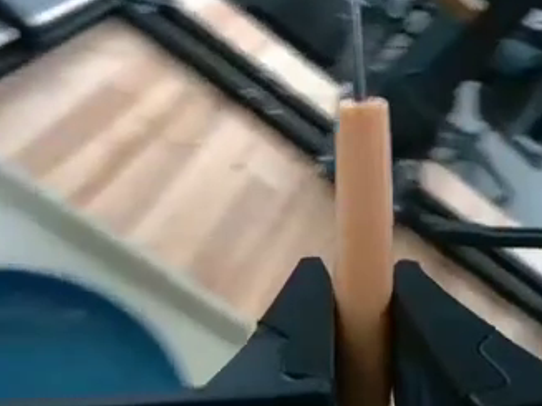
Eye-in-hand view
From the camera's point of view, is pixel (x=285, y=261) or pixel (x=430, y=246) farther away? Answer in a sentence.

Pixel (x=430, y=246) is further.

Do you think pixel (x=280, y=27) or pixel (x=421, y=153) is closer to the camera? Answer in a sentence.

That would be pixel (x=421, y=153).

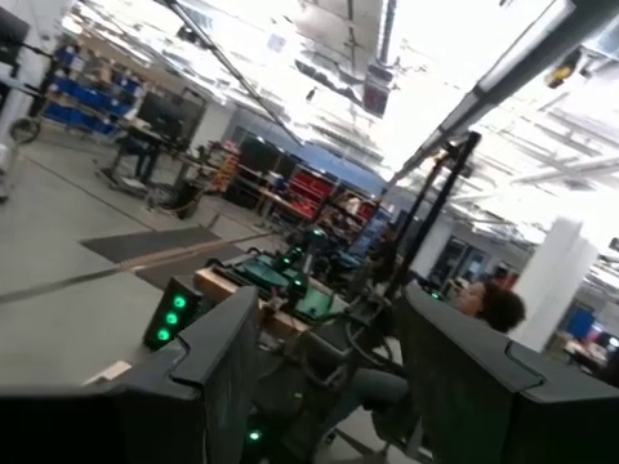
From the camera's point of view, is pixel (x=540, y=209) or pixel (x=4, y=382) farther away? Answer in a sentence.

Pixel (x=540, y=209) is further.

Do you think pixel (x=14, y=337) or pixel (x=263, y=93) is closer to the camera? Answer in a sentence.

That would be pixel (x=14, y=337).

